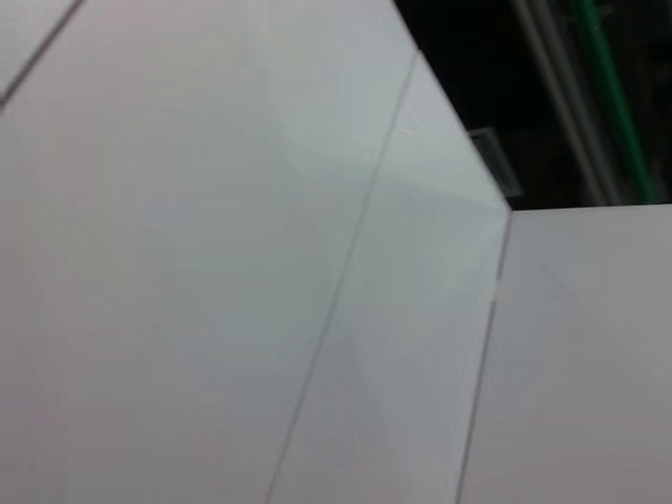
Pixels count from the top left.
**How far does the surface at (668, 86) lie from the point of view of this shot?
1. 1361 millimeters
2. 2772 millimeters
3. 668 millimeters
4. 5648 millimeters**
2

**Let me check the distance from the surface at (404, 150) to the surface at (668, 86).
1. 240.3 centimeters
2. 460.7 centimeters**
1

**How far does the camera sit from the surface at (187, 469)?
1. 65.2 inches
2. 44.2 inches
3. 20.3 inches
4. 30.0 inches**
3

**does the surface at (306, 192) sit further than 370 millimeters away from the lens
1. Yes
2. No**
1

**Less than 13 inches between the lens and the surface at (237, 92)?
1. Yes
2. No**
2

